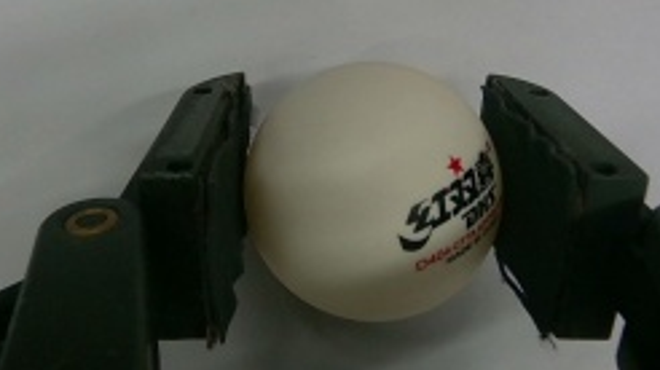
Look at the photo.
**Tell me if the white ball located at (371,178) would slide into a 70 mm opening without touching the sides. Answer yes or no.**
yes

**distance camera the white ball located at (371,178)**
3.0 in

